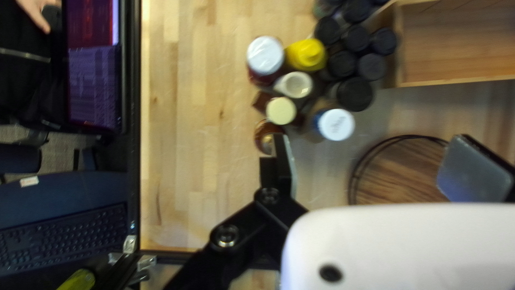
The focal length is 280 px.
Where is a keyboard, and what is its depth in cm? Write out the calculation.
Location: (70, 238)
Opposite edges: (57, 217), (66, 262)
Apparent size = √((66 − 57)² + (262 − 217)²) = 46 px
Real size ≈ 12.9 cm
Distance from the camera = focal length × real size ÷ apparent size = 280 × 12.9 ÷ 46 = 78.5 cm
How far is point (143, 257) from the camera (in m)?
0.579
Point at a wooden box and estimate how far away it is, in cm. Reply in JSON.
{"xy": [455, 32], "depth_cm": 53.8}
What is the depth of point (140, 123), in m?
0.575
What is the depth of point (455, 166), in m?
0.139
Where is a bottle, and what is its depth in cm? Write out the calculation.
Location: (265, 51)
Opposite edges: (246, 61), (283, 61)
Apparent size = 283 − 246 = 37 px
Real size ≈ 5.4 cm
Distance from the camera = focal length × real size ÷ apparent size = 280 × 5.4 ÷ 37 = 40.9 cm
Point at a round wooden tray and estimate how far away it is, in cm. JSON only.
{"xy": [396, 169], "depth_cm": 55.2}
